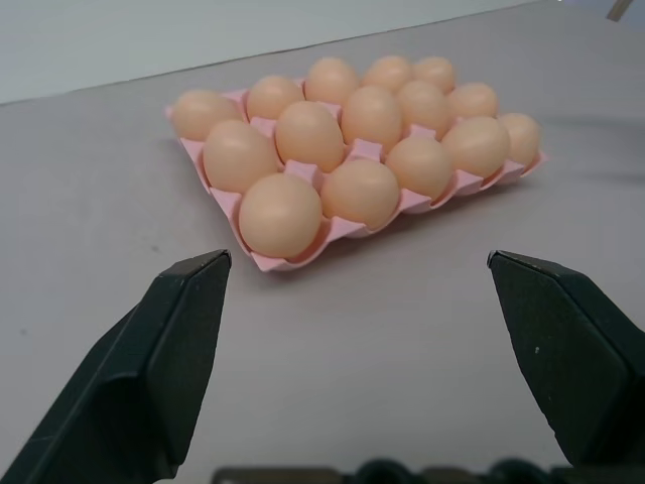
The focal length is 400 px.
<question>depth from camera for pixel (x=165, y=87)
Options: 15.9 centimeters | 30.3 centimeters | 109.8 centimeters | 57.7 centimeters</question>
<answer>30.3 centimeters</answer>
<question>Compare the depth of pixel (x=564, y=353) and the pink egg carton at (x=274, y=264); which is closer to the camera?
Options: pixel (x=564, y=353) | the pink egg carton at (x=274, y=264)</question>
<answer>pixel (x=564, y=353)</answer>
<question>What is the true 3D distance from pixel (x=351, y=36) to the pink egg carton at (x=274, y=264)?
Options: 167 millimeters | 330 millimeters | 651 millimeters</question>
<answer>330 millimeters</answer>
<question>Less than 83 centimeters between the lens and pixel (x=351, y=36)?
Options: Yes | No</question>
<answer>Yes</answer>
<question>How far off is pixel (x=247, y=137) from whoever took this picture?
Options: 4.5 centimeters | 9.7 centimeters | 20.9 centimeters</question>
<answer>20.9 centimeters</answer>
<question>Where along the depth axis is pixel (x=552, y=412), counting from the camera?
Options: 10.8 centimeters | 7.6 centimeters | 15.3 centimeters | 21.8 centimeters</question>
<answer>7.6 centimeters</answer>
